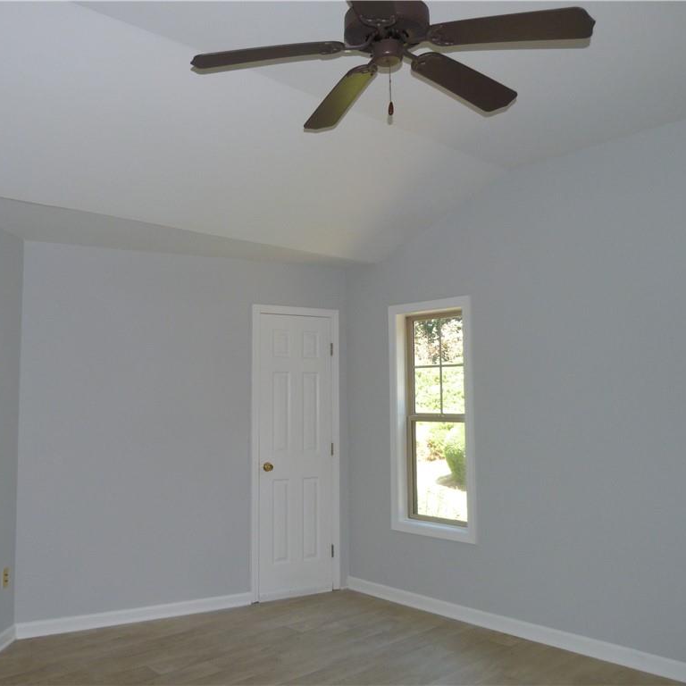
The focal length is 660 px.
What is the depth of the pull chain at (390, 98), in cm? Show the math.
Opposite edges: (390, 69), (390, 122)
Physical size: about 18.4 cm
Size in the image = 122 - 69 = 53 px
Depth = focal length * physical size / size in the image = 660 * 18.4 / 53 = 229.1 cm
